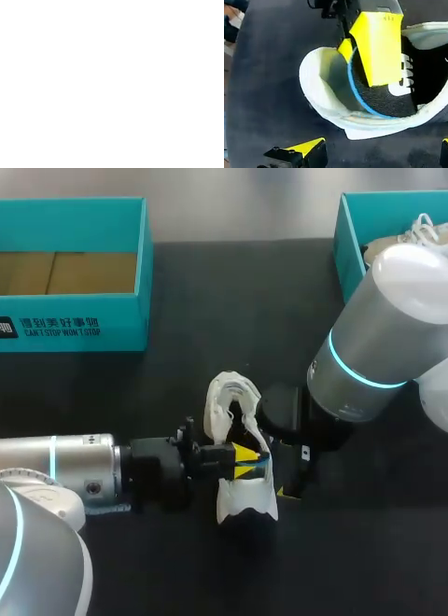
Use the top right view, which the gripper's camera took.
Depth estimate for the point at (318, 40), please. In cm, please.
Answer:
25.6 cm.
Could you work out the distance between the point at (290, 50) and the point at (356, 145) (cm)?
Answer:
18.7 cm.
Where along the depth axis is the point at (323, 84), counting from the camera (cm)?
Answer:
10.3 cm.
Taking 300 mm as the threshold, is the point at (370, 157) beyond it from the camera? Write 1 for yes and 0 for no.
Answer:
0
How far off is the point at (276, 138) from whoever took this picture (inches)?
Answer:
9.2 in.
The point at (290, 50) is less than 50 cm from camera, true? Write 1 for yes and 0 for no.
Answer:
1
